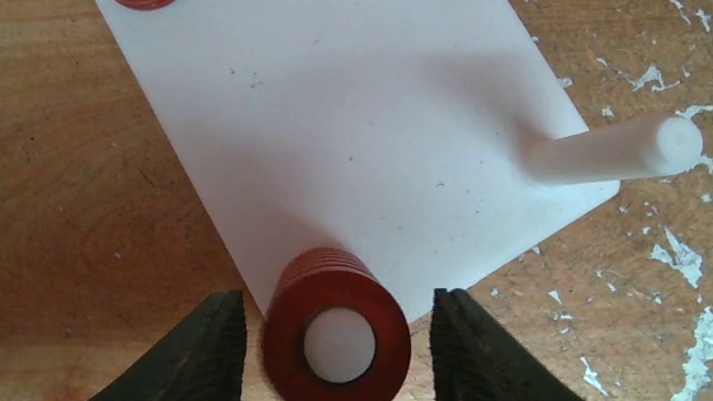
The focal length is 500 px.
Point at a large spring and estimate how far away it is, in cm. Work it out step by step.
Location: (336, 350)
Endpoints: (274, 389), (386, 291)
Apparent size = √((386 − 274)² + (389 − 291)²) = 149 px
True size ≈ 2.5 cm
Depth = focal length × true size / apparent size = 500 × 2.5 / 149 = 8.4 cm
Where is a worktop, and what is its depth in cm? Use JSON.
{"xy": [22, 185], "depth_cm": 16.5}
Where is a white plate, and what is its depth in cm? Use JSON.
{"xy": [336, 59], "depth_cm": 16.1}
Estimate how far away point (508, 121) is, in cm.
16.0
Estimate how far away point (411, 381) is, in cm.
16.2
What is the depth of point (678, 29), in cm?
18.4
